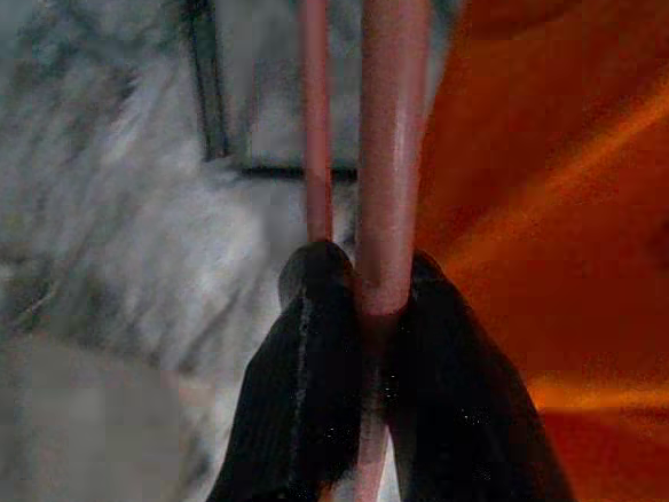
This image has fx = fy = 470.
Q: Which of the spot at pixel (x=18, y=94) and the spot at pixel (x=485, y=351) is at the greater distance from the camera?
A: spot at pixel (x=18, y=94)
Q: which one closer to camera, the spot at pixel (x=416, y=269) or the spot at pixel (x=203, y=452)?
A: spot at pixel (x=416, y=269)
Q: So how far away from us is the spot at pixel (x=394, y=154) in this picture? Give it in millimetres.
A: 63
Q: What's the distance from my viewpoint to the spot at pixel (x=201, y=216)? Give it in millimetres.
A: 817
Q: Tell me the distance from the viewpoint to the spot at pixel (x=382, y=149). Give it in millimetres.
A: 63
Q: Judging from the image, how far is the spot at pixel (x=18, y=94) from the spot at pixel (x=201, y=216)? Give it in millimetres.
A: 456
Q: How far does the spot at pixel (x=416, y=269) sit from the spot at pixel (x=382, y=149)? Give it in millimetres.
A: 24
